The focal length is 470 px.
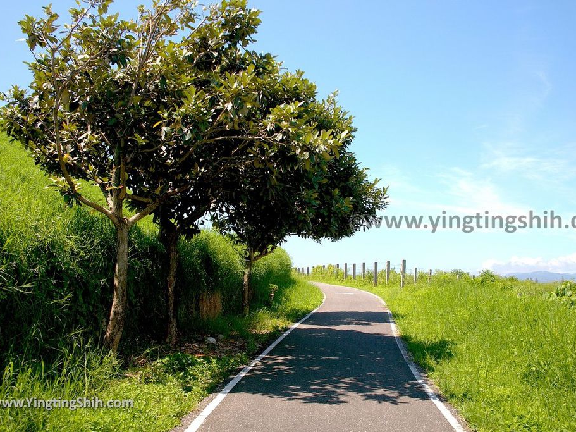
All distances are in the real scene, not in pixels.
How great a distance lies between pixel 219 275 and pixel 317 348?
5050 mm

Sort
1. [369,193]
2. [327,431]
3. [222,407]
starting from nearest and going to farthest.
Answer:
[327,431] < [222,407] < [369,193]

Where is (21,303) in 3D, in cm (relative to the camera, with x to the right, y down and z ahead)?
(-355, 116, 636)

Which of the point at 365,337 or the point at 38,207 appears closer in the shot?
the point at 38,207

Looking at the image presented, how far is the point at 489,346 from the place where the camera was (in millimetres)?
9599

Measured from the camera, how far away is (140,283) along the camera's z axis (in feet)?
33.6

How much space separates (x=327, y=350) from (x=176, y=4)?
8.06 m

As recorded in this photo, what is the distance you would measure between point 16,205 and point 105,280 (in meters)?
1.92

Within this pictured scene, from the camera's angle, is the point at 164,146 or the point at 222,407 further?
the point at 164,146

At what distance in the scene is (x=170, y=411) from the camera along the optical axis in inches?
244

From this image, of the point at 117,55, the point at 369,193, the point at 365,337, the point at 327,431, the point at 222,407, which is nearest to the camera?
the point at 327,431

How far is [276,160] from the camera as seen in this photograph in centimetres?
890

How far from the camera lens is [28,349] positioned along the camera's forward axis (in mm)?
6413

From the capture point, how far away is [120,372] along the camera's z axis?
8.06 m

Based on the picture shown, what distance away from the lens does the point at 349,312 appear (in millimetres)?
20152

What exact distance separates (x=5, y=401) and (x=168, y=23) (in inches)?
257

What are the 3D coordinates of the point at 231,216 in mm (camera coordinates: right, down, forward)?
(-1474, 0, 12436)

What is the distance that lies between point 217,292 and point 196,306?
1463 mm

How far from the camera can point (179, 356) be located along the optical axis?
8.89 m

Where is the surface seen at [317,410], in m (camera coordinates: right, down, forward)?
(0.41, 2.66, 6.46)

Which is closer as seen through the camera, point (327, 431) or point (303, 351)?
point (327, 431)

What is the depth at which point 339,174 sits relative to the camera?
13761 millimetres

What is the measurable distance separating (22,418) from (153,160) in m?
4.93
